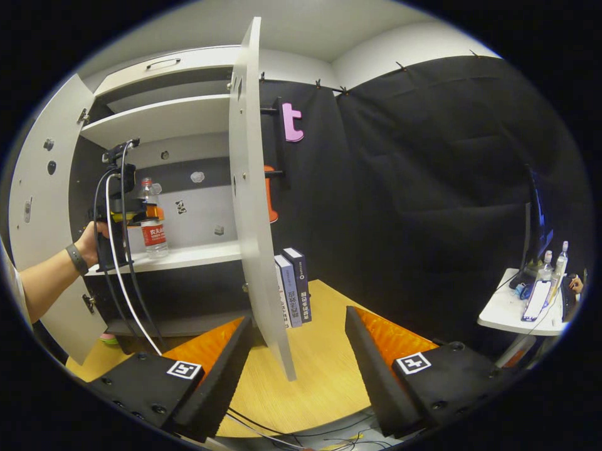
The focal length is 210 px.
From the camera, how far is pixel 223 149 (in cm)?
65.5

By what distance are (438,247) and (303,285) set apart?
0.669m

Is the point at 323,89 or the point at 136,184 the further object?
the point at 323,89

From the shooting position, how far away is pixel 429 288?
0.824 m

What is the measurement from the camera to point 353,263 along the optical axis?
1075 mm

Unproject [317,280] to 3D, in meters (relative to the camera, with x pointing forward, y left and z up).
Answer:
(1.003, -0.088, -0.323)

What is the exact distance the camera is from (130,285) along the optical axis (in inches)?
20.56

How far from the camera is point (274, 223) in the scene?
0.878 m

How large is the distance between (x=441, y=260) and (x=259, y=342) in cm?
87.1

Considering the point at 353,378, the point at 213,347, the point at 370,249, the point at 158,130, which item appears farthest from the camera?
the point at 370,249

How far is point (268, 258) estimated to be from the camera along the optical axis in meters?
0.206

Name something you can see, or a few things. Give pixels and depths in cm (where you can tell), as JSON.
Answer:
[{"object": "side table", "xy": [501, 311]}, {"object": "bottle", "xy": [153, 213]}, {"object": "shelf", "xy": [191, 255]}, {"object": "wooden table", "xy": [323, 376], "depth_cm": 37.8}]

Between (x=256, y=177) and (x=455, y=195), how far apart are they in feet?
2.914

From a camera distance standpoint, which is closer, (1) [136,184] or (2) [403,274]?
(1) [136,184]

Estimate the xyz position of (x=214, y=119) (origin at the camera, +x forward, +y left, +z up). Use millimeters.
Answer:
(508, 269, 382)

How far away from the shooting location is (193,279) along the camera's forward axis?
0.673 meters

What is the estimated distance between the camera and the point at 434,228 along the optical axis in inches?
31.04

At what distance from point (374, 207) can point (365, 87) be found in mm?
822
